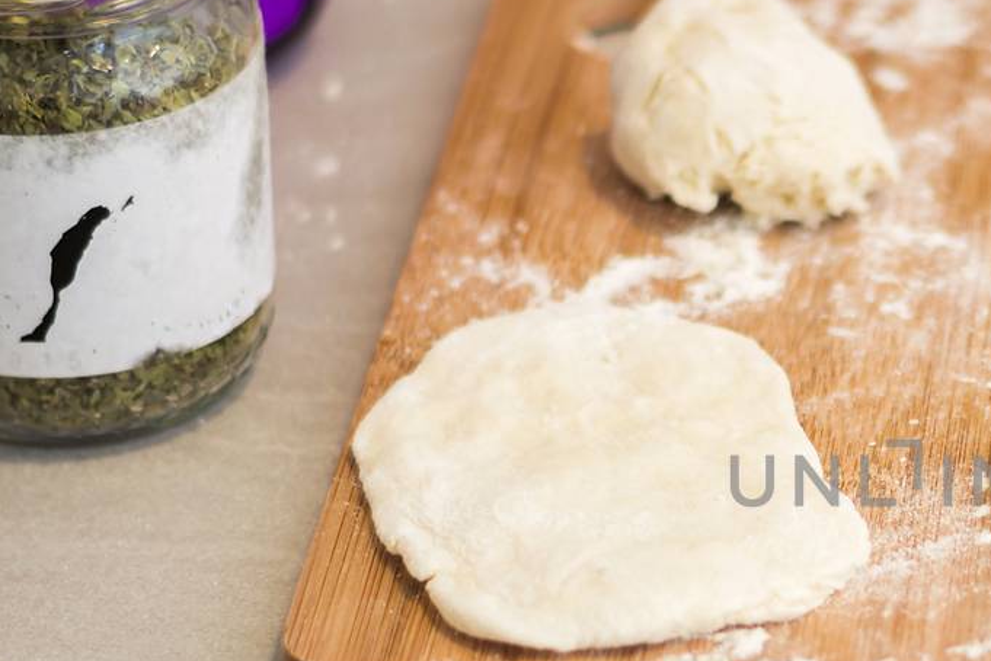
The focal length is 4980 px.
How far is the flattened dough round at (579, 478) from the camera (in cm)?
120.8
